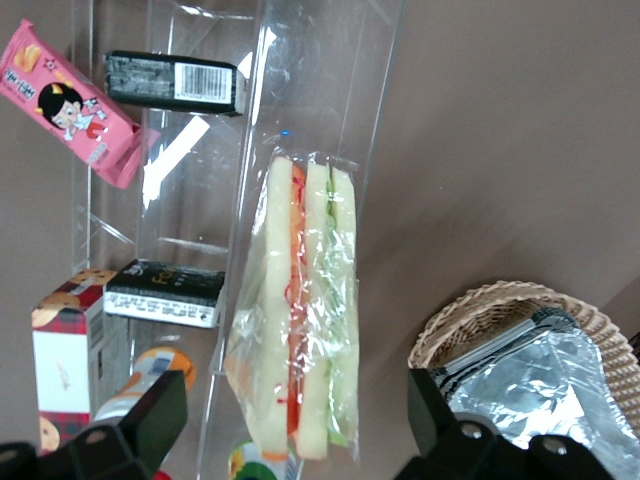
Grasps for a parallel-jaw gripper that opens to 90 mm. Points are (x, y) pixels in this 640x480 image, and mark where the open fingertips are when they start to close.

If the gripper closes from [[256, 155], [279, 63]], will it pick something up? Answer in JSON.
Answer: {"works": false, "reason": "slips"}

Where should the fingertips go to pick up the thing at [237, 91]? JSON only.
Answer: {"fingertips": [[188, 129], [189, 42]]}

